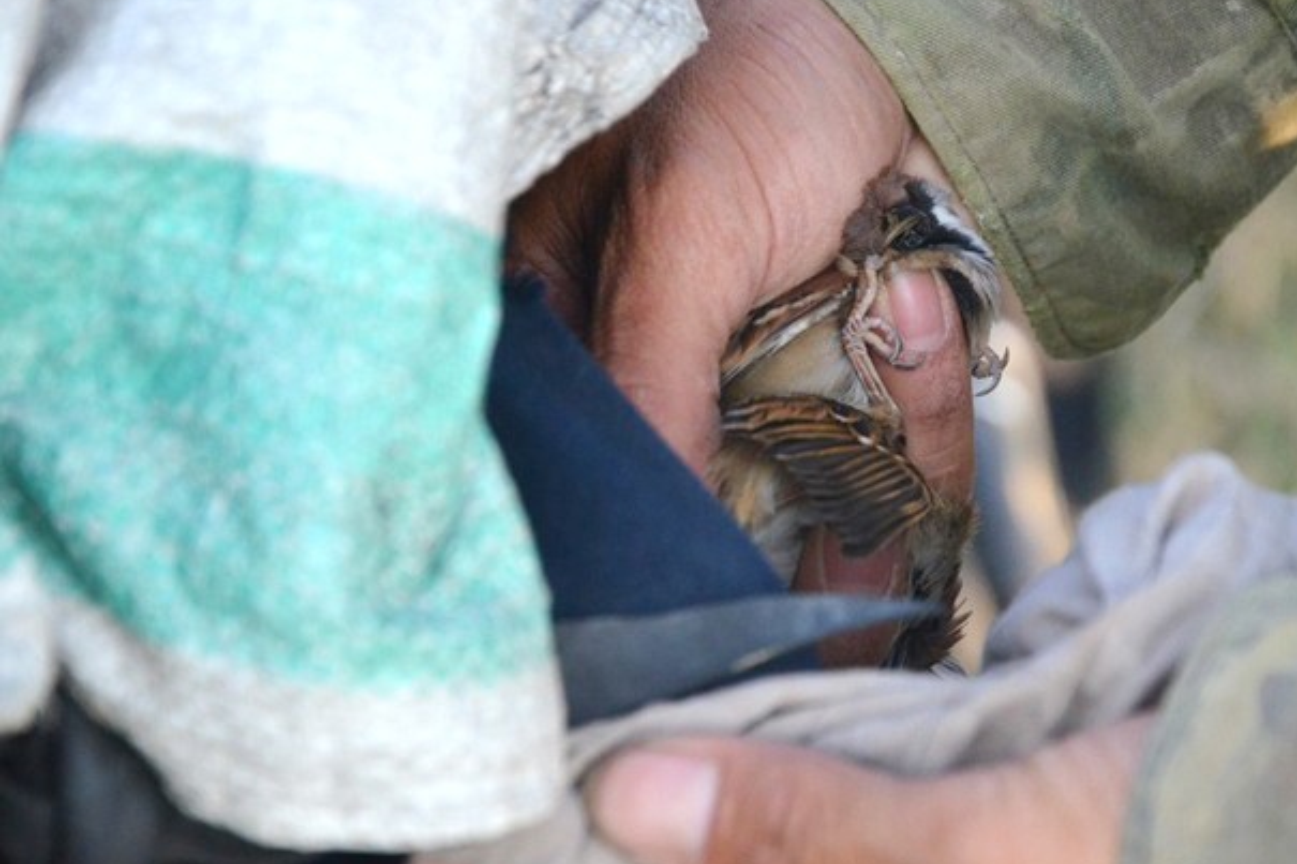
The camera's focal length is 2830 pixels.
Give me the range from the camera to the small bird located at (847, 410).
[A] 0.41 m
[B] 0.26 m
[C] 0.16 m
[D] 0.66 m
[D]
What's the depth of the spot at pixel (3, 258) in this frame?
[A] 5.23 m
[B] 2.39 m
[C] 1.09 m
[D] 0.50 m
[D]
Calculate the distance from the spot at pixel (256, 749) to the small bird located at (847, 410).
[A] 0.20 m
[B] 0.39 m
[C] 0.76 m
[A]
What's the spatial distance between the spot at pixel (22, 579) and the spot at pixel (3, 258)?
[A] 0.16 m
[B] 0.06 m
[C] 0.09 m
[B]
